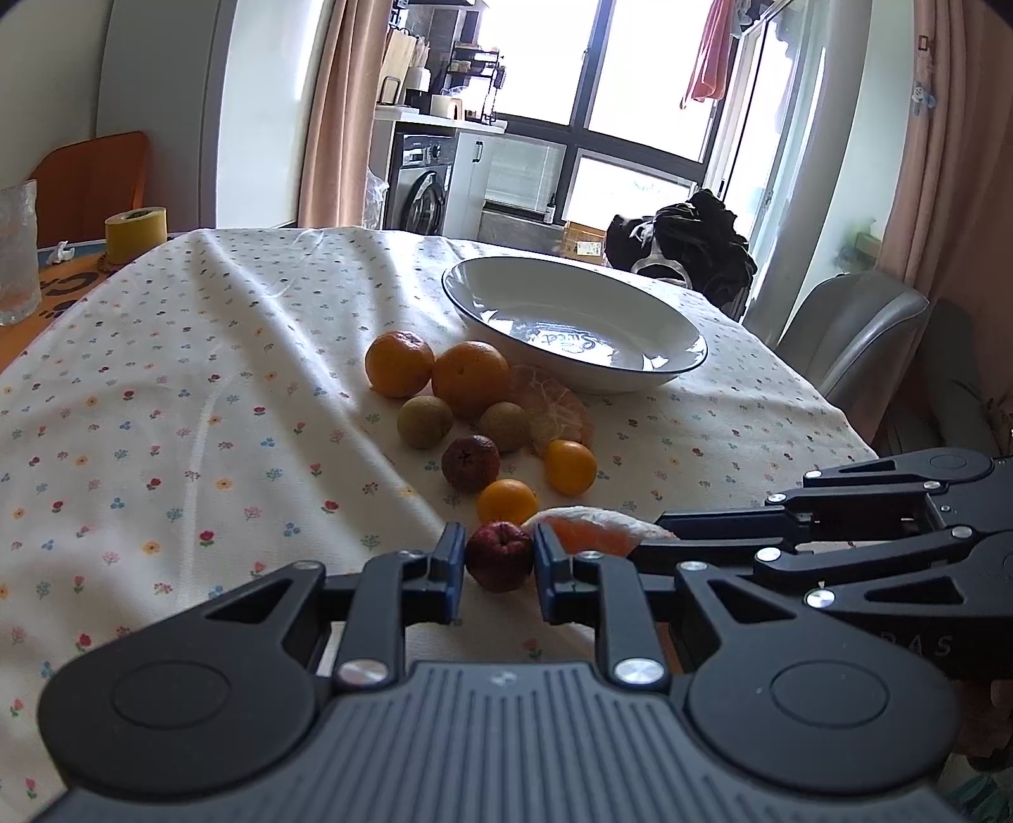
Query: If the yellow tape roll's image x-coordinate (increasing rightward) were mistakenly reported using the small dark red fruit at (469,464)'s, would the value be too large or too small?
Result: Too large
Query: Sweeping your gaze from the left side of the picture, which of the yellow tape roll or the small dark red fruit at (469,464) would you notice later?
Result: The small dark red fruit
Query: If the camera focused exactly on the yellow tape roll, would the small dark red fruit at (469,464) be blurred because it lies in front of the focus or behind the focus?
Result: In front of the focus
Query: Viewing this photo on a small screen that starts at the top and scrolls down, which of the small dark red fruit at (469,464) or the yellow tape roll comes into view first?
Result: The yellow tape roll
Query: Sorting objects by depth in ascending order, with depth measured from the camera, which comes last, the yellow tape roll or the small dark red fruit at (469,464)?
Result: The yellow tape roll
